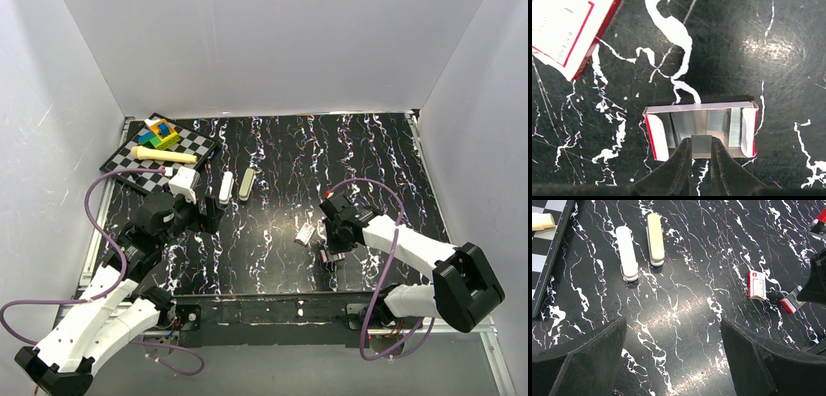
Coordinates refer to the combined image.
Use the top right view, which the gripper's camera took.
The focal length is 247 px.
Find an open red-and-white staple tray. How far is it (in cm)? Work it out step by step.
Location: (701, 132)
Edge pixels: (647, 132), (754, 127)
Span in pixels = √((754 - 647)² + (132 - 127)²) = 107 px
Actual span ≈ 6.8 cm
Distance from the camera = focal length · actual span / span in pixels = 247 · 6.8 / 107 = 15.7 cm
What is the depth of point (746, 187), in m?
0.08
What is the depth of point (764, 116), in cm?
16.2
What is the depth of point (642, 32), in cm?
13.5
